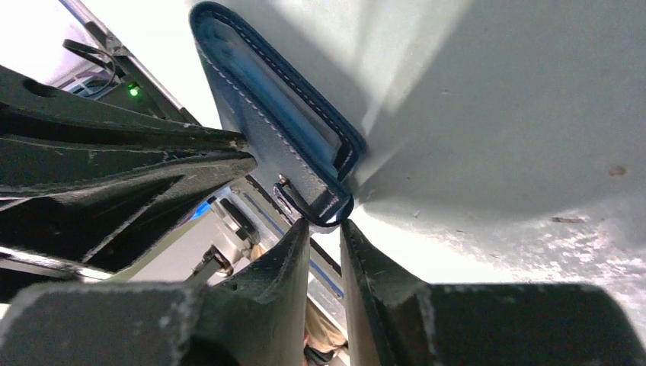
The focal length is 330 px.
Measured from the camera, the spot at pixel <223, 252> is 103.7 centimeters away.
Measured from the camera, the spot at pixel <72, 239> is 12.2 centimeters away.
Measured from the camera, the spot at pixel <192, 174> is 13.7 centimeters away.
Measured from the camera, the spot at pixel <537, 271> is 8.5 centimeters away.
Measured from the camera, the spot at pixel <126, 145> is 12.8 centimeters away.
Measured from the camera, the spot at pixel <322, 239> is 25.3 centimeters away.
